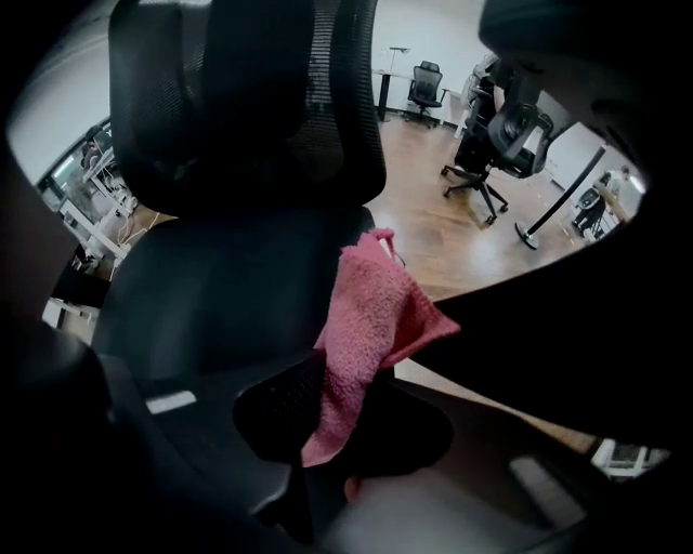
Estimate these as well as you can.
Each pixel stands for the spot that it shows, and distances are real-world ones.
measured distance pixel (383,293) to pixel (388,224) ... 85.8 cm
depth to pixel (481,225) ... 90.9 cm
Euclidean distance pixel (316,364) to pixel (343,388) ... 2.1 cm
